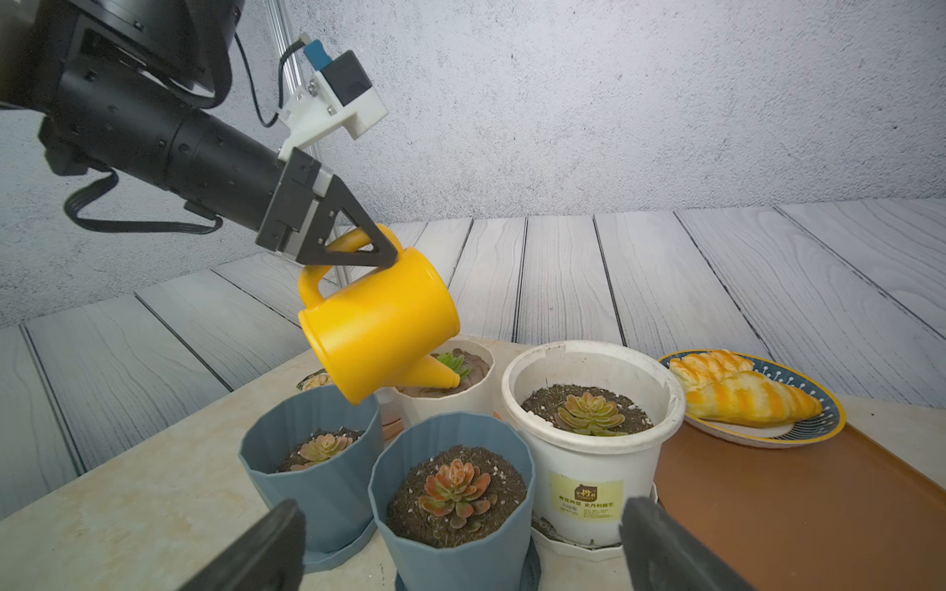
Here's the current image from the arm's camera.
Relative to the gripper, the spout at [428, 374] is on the left.
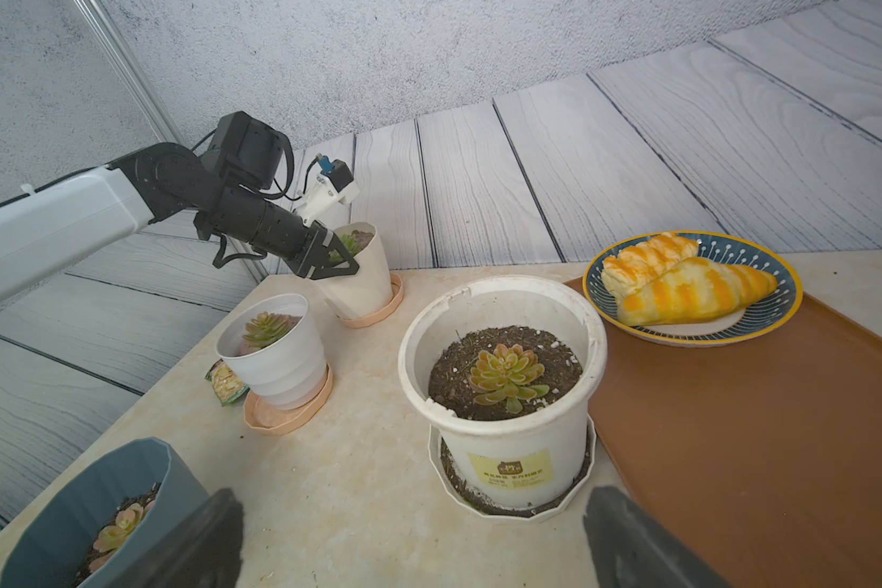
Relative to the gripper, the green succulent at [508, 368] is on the right.
